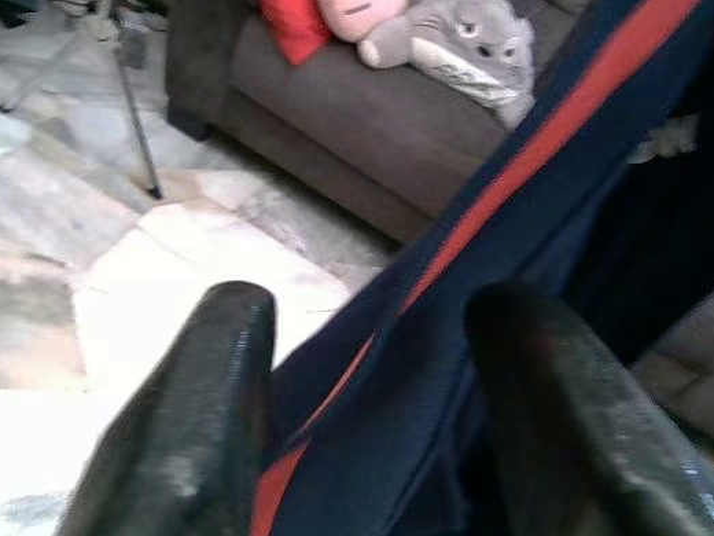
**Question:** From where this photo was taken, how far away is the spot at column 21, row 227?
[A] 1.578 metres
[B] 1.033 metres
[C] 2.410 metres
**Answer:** [B] 1.033 metres

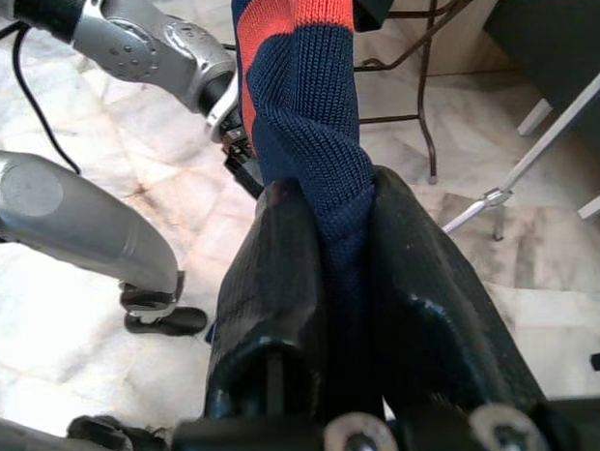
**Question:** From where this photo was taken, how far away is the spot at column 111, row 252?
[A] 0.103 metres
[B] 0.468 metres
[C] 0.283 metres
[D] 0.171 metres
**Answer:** [B] 0.468 metres

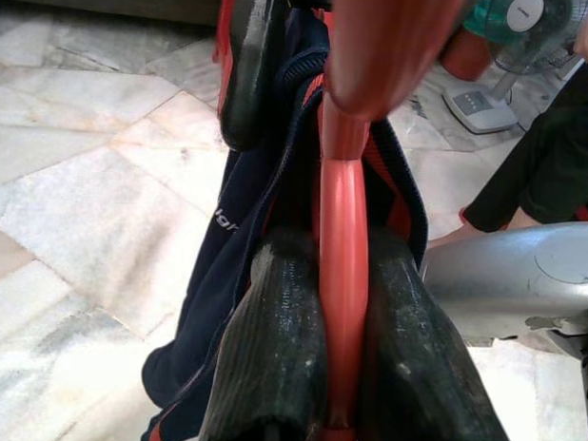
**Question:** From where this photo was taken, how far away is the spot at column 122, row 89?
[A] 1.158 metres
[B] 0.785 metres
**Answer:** [A] 1.158 metres

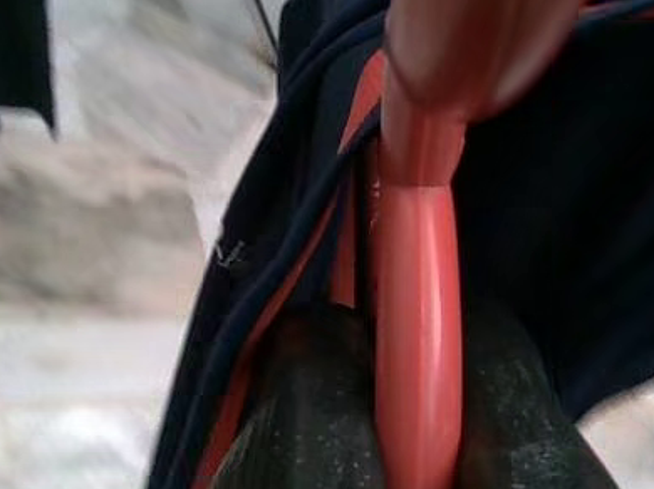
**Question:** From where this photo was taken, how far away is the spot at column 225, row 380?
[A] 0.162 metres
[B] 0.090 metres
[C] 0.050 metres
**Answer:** [B] 0.090 metres

